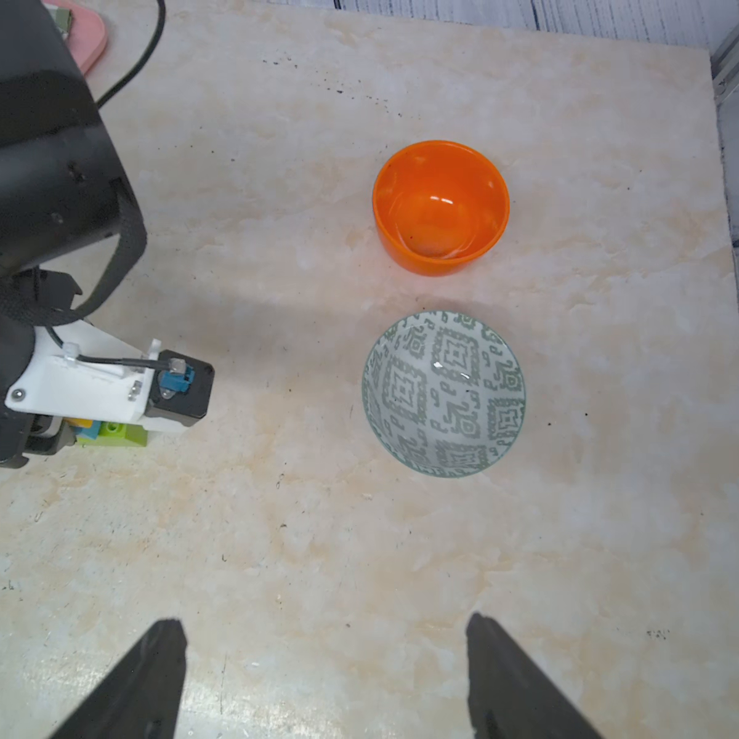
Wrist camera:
Along the gripper's own up/down axis, how far is the orange bowl at (440, 193) from the gripper's pointing line?
(a) down: 2.8 in
(b) up: 2.8 in
Answer:
(b) up: 2.8 in
tool tip to the patterned bowl at (443, 378), distance please
(a) 10.2 in
(b) 2.9 in
(c) 5.4 in
Answer:
(a) 10.2 in
How much lateral travel brings the tool tip in line with the orange bowl at (440, 193)?
(a) right: 3.7 in
(b) left: 3.7 in
Answer:
(a) right: 3.7 in
How much distance separates the camera from the orange bowl at (440, 193)?
(a) 9.6 in
(b) 6.4 in
(c) 14.2 in
Answer:
(c) 14.2 in
